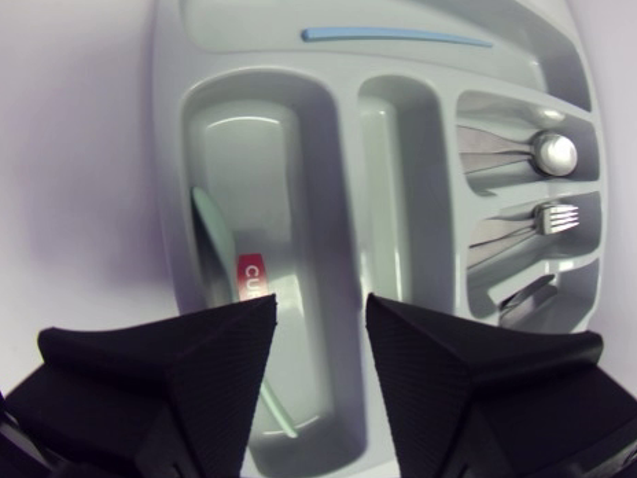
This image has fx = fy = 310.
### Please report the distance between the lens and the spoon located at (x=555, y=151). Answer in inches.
~8.5 inches

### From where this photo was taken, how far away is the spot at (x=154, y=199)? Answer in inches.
~4.8 inches

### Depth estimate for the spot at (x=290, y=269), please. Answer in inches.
~5.7 inches

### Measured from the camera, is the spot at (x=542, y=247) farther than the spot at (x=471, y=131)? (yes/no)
Yes

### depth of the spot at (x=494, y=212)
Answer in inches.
~5.6 inches

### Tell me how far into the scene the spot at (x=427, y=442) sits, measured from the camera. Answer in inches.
~2.7 inches

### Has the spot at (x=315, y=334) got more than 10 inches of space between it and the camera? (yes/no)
No

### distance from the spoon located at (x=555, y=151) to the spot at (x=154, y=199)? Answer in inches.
~12.1 inches

